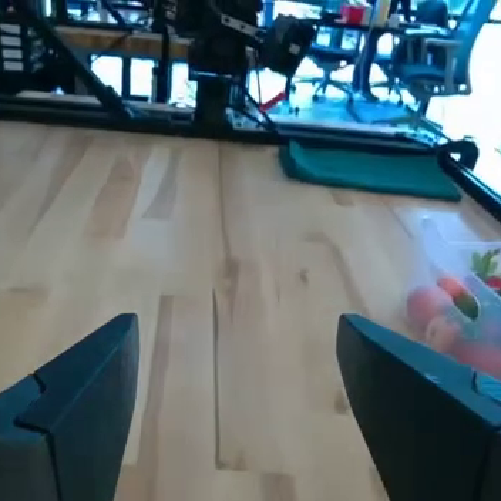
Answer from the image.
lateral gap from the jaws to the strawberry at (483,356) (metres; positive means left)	-0.176
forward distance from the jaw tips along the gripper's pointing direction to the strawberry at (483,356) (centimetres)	17.4
